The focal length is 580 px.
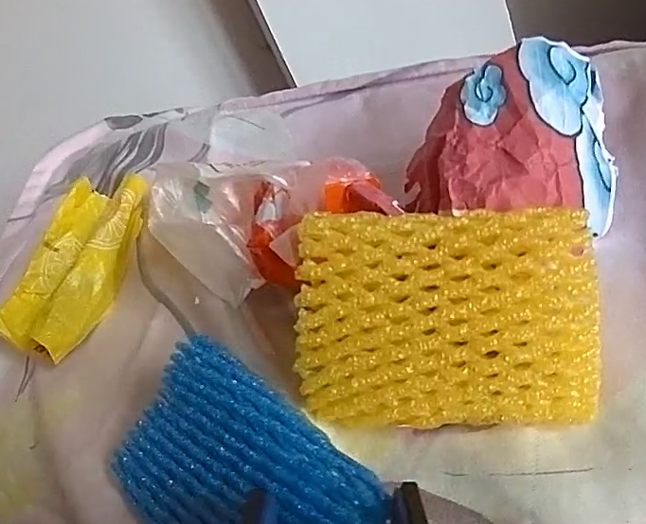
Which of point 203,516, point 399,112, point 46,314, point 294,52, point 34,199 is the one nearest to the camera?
point 203,516

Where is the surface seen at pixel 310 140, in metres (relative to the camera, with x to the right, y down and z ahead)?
(-0.006, -0.058, 0.274)

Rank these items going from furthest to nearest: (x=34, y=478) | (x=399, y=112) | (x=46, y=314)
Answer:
(x=399, y=112), (x=46, y=314), (x=34, y=478)

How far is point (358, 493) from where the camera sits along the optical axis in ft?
0.396

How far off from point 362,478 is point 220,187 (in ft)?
0.386

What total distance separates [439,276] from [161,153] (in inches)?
8.70

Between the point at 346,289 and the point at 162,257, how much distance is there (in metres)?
0.131

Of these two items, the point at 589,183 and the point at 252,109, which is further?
the point at 252,109

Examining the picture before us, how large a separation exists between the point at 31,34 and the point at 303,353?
634mm

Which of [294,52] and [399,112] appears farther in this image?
[294,52]

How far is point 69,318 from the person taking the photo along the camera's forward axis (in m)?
0.225

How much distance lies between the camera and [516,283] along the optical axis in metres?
0.135

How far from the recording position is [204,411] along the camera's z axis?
0.497 ft

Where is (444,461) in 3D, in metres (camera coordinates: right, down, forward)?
(0.031, 0.050, 0.140)

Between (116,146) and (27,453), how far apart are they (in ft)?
0.681

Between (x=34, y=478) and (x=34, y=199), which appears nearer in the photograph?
(x=34, y=478)

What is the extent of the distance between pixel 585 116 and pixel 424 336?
93mm

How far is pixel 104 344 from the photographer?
0.755 ft

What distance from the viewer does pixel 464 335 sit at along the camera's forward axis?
13.7 centimetres

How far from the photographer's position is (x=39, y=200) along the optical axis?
36.9 cm

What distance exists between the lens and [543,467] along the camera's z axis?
12.8 centimetres

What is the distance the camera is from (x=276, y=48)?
606 mm

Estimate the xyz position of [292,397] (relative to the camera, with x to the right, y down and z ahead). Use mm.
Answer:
(-9, 39, 166)
